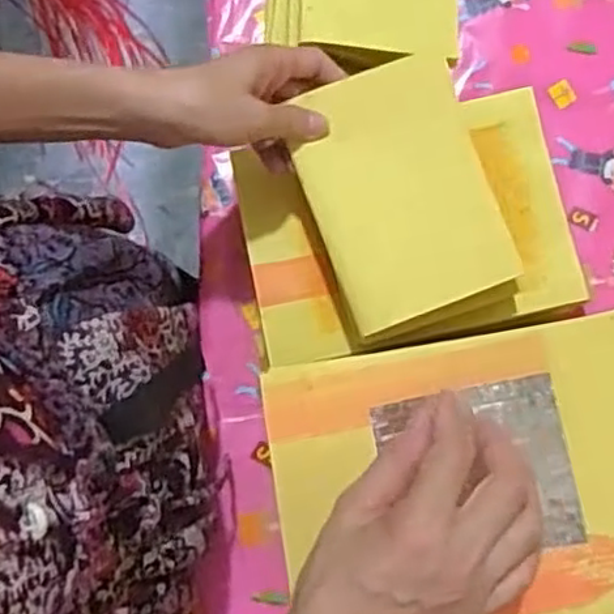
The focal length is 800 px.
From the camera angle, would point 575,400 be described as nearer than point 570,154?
Yes

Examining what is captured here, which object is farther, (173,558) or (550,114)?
(550,114)

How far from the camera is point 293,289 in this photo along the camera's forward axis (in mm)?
564

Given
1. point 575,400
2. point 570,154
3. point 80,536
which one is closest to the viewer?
point 80,536

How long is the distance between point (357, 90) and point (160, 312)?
193 millimetres

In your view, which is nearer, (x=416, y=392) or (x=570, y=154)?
(x=416, y=392)

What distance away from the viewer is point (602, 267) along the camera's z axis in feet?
2.08

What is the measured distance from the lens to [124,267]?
0.53 meters

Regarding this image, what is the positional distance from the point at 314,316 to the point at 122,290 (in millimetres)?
130

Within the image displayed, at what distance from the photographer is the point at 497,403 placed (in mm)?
469

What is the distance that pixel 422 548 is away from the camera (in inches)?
14.22

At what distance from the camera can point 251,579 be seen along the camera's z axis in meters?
0.62

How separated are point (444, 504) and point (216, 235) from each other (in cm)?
33.3

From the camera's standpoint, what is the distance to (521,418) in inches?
18.39

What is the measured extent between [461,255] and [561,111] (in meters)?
0.23

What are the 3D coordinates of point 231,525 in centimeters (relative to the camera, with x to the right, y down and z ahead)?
(-5.4, 16.0, 63.5)

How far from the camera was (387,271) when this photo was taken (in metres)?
0.50

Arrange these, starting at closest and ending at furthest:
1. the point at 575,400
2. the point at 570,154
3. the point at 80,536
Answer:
1. the point at 80,536
2. the point at 575,400
3. the point at 570,154

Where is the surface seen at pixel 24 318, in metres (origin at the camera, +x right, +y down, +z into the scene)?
(-0.128, 0.003, 0.377)

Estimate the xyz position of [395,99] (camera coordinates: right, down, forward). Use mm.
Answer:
(58, -137, 509)

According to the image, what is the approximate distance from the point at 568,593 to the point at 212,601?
0.954 ft

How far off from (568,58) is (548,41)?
0.02 meters

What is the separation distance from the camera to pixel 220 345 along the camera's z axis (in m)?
0.64
